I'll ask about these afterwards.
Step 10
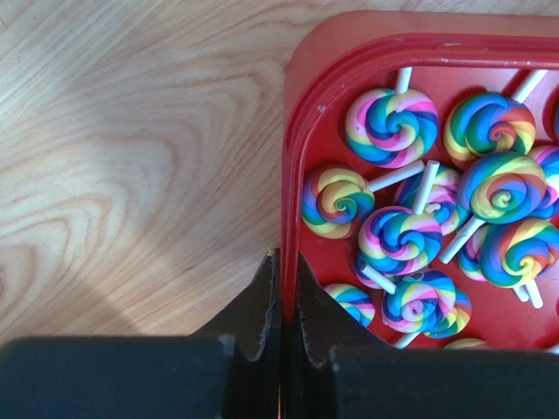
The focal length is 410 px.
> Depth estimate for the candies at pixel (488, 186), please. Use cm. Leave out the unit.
12.9
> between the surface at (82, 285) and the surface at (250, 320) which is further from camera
surface at (82, 285)
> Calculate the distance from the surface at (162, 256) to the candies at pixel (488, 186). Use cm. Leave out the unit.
11.6
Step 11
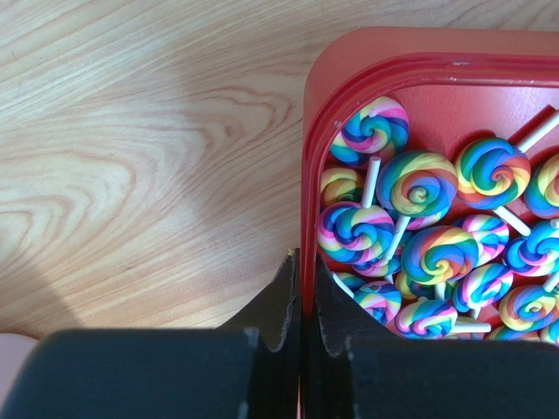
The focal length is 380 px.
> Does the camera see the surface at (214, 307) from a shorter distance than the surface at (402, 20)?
No
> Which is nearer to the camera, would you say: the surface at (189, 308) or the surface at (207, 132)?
surface at (207, 132)
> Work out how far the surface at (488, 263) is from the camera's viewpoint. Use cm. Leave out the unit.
14.9
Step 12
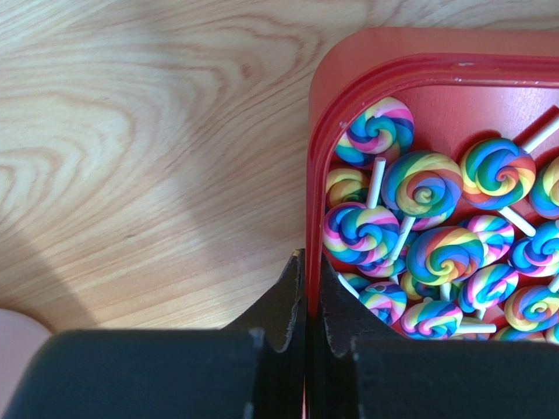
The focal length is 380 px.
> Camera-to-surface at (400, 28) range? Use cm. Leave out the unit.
12.2
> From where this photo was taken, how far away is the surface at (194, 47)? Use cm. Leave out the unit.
12.7
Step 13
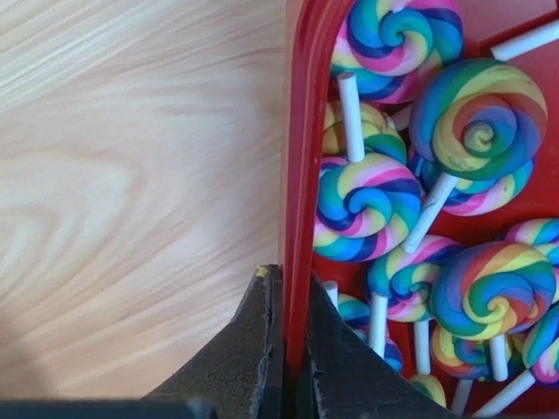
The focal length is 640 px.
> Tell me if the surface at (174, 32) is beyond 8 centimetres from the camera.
Yes
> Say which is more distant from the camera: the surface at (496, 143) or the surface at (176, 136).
surface at (176, 136)
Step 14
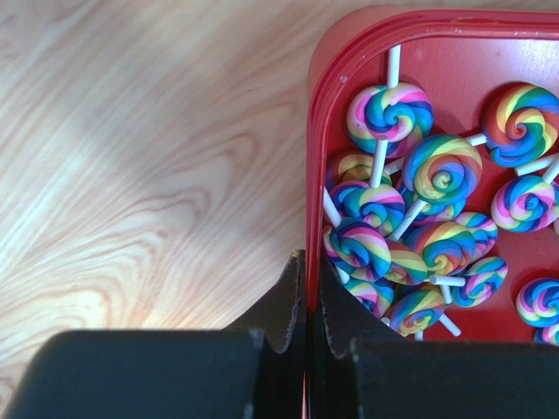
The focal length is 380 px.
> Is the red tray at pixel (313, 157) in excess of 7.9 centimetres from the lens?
Yes
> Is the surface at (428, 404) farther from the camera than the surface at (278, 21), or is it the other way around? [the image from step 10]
surface at (278, 21)
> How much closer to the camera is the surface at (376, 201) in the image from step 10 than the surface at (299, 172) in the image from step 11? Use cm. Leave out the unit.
2.8
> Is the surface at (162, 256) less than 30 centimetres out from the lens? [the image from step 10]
Yes
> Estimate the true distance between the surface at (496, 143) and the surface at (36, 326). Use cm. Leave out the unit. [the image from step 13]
16.1
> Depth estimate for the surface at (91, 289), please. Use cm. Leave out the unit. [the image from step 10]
16.3
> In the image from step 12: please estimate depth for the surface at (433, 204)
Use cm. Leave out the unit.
12.8
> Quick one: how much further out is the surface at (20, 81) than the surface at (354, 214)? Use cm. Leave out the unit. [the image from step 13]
5.9
